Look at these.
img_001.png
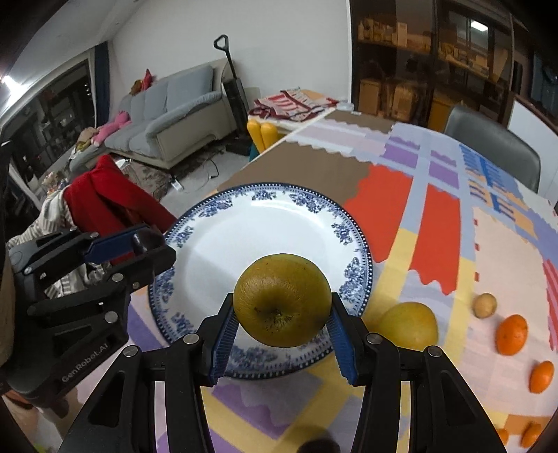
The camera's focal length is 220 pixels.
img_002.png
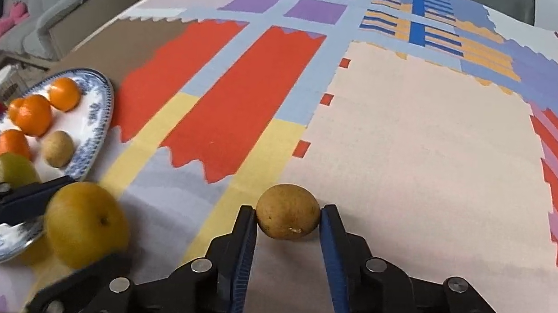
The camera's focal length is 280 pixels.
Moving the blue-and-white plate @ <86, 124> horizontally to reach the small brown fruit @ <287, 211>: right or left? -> right
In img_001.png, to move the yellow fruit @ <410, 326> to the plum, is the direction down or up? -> up
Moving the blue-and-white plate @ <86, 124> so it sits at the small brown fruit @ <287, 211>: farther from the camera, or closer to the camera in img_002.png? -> closer
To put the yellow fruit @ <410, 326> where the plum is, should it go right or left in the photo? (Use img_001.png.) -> left
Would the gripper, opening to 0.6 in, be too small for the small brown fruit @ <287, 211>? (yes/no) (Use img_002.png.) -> yes
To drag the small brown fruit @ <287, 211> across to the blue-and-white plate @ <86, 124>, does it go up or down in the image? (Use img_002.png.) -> up
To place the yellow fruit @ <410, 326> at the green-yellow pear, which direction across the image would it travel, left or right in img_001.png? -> left
